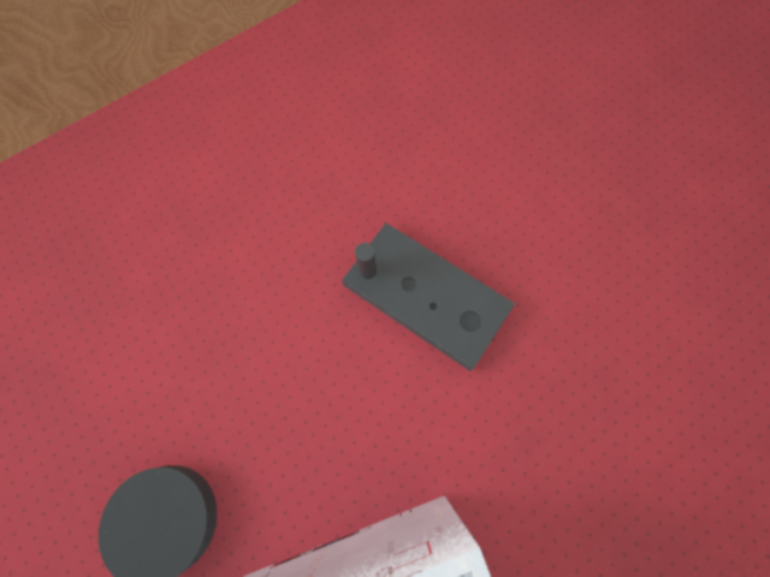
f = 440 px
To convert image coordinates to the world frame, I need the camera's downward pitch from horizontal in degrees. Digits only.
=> 73
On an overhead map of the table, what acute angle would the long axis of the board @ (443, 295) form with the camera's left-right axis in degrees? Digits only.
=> 35
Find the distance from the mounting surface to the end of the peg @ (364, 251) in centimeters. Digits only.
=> 3
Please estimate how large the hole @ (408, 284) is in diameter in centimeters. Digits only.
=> 1
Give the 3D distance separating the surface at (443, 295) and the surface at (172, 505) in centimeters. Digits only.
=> 20
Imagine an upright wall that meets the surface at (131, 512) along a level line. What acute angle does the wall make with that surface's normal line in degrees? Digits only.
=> 0
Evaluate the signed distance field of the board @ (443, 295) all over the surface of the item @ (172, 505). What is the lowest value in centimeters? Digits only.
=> 14
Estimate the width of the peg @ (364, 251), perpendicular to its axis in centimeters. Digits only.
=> 1
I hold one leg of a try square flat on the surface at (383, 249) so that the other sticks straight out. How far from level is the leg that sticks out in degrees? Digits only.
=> 90
